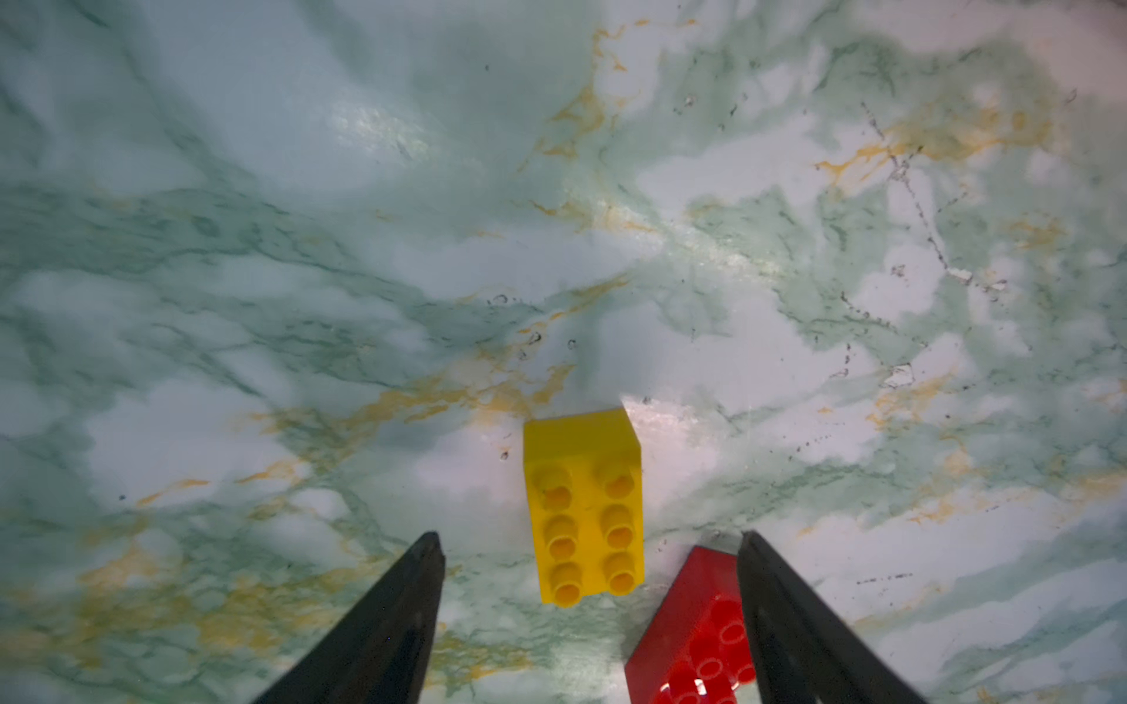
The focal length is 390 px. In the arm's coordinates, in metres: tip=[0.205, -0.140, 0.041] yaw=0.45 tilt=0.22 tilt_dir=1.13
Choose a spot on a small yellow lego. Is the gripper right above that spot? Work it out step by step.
Small yellow lego: pixel (581, 450)
Where the gripper would land: (571, 505)
Gap right in the image ≈ 0.003 m
Gap up in the image ≈ 0.014 m
Image right, in the arm's axes = (cos(yaw), sin(yaw)) = (cos(0.45), sin(0.45)) = (0.900, 0.435)
Image up, in the arm's axes = (-sin(yaw), cos(yaw)) = (-0.435, 0.900)
Move = gap right * image right + gap up * image up = 0.003 * (0.900, 0.435) + 0.014 * (-0.435, 0.900) = (-0.003, 0.014) m
Goal = tip + move = (0.205, -0.140) + (-0.003, 0.014) = (0.202, -0.126) m
Distance to move = sqrt((-0.003)^2 + 0.014^2) = 0.014 m
Lined up (within 0.02 m)? 0.014 < 0.02, so yes
